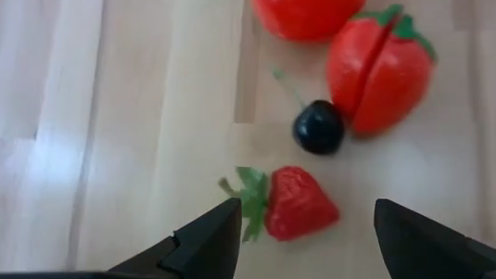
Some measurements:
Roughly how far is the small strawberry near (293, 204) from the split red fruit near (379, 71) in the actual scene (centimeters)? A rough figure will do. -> Best guess: 6 cm.
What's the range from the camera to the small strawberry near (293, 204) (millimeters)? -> Maybe 123 mm.
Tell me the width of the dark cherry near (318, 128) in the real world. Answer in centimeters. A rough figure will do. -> The dark cherry near (318, 128): about 2 cm.
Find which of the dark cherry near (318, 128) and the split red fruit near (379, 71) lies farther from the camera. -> The dark cherry is farther.
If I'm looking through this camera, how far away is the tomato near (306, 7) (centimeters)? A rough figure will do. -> I'd estimate 12 cm.
